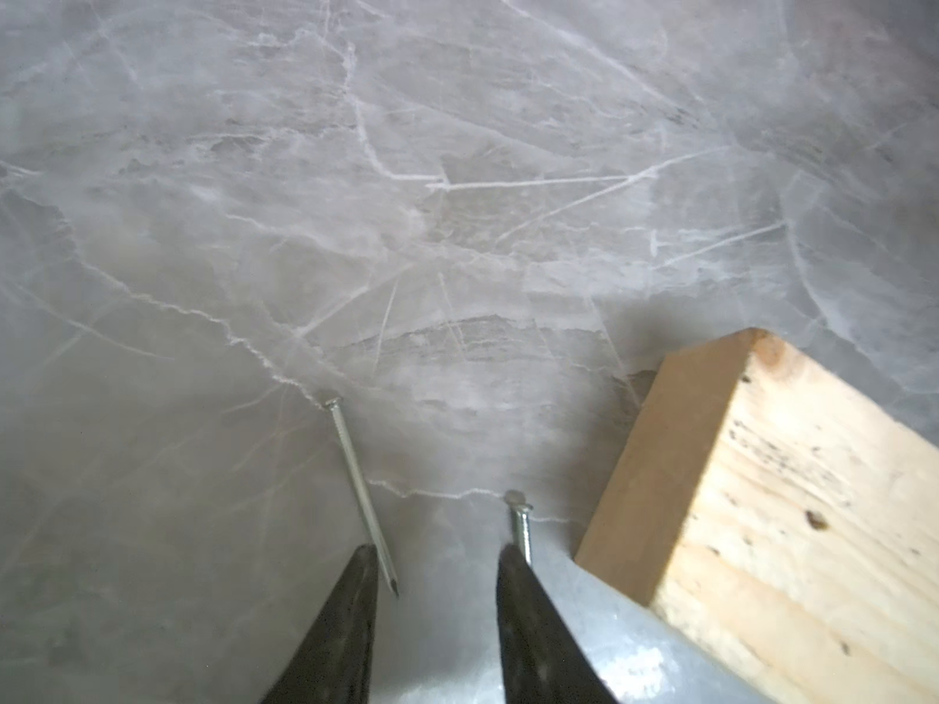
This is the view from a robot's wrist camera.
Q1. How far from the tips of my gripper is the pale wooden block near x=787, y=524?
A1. 8.9 cm

